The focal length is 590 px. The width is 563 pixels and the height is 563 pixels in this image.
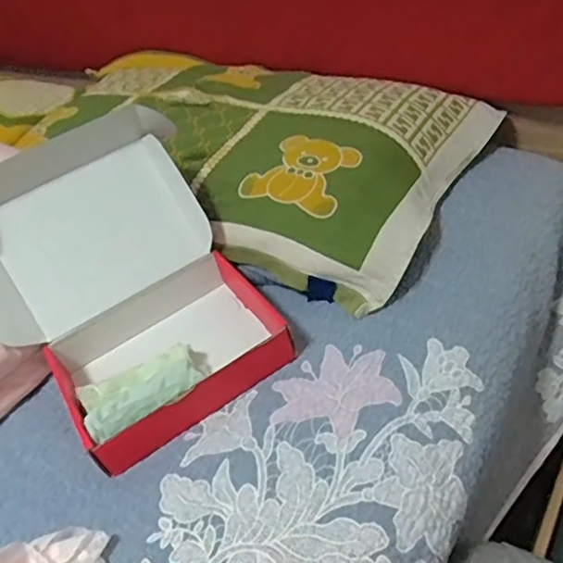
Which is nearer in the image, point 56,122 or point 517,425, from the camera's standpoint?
point 517,425

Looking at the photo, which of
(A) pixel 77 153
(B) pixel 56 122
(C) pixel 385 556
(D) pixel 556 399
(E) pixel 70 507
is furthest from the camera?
(B) pixel 56 122

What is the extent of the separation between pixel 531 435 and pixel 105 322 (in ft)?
1.59

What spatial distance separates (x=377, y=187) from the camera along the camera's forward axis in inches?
24.88

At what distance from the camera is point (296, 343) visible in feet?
1.94

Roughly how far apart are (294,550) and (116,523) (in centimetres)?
15.1

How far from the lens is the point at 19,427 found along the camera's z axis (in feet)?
1.90

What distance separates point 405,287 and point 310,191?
142 mm

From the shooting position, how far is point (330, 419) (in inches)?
20.39

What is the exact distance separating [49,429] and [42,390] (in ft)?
0.18

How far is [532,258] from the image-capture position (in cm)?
63.3

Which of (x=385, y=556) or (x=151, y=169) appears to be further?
(x=151, y=169)

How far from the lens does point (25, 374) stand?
1.946 ft

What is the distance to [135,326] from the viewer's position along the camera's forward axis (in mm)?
636

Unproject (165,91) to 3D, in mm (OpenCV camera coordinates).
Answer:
(-158, -259, 804)

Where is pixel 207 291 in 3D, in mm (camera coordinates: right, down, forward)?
(-82, 11, 657)

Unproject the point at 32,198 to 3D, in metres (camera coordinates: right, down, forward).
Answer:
(-0.252, -0.084, 0.599)

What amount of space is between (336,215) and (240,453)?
0.25 metres

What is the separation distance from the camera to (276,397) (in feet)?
1.78

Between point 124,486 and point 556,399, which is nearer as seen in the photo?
point 124,486

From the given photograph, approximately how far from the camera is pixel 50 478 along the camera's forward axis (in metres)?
0.53

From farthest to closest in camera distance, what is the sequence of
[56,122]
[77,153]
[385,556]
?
1. [56,122]
2. [77,153]
3. [385,556]

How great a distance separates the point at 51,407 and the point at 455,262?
17.35 inches
